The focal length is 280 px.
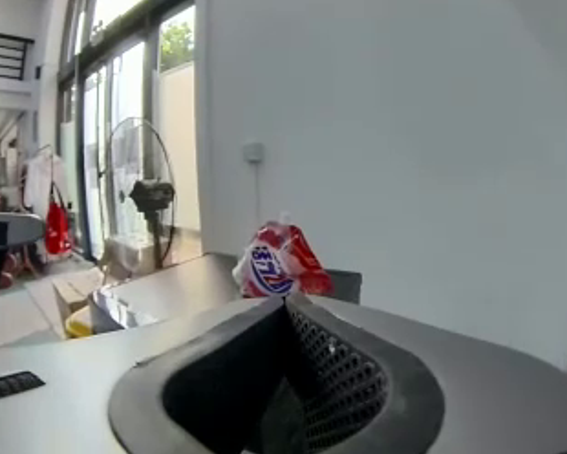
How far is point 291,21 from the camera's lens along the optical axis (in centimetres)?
97.6

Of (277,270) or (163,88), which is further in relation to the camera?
(163,88)

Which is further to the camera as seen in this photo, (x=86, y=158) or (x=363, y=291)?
(x=86, y=158)

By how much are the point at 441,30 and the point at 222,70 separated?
1011mm

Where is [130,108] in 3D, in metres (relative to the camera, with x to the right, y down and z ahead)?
(-1.479, -1.070, 2.279)

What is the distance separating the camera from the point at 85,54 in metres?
2.639

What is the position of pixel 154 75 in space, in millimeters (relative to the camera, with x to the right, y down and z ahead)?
(-1125, -1247, 2002)

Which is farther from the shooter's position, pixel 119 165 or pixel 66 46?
pixel 66 46

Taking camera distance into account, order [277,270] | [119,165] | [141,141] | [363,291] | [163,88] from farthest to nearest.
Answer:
[119,165] → [141,141] → [163,88] → [363,291] → [277,270]

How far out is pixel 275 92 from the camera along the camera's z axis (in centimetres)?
109.8

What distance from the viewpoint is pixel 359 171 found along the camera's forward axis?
3.261 ft

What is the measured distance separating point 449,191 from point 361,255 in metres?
0.400

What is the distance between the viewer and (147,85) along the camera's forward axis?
2.024m

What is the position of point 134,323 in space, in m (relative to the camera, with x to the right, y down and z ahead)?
(-0.318, 0.218, 0.567)

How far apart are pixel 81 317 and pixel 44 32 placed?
4969 millimetres

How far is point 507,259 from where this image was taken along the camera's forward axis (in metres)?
0.796

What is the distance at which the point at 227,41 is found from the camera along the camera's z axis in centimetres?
116.2

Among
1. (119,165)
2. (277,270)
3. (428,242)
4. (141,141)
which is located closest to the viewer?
(277,270)

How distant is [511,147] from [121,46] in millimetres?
3286

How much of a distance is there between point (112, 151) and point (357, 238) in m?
2.639

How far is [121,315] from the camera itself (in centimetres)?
59.2

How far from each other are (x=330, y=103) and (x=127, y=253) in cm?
154.6

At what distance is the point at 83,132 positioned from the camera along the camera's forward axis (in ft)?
9.621
